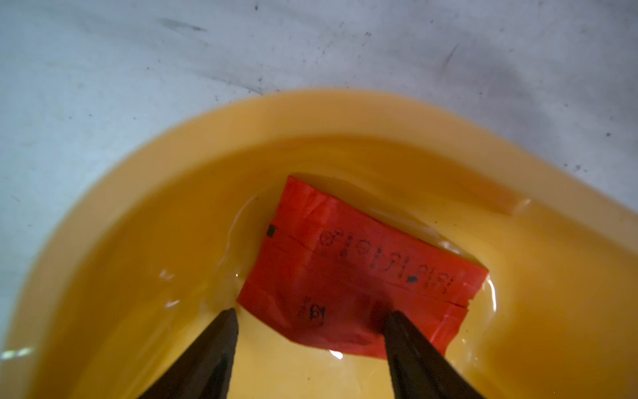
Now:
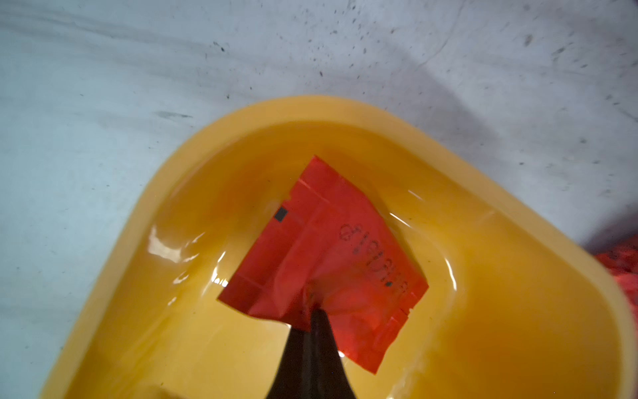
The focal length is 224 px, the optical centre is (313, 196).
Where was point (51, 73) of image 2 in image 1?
out of view
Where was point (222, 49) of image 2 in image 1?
out of view
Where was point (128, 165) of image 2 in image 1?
[118, 90]
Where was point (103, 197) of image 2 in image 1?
[84, 130]
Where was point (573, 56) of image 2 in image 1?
out of view
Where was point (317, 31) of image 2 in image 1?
out of view
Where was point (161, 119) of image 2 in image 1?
[165, 30]
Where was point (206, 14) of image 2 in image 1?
out of view
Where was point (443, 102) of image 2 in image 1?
[529, 45]
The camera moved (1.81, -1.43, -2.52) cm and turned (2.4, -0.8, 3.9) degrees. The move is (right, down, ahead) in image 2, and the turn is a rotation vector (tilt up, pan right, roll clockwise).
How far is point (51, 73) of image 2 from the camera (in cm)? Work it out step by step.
In image 1: out of view, so can't triangulate
Estimated depth ≈ 10.4 cm
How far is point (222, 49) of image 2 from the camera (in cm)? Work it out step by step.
In image 1: out of view, so can't triangulate
Estimated depth ≈ 10.9 cm
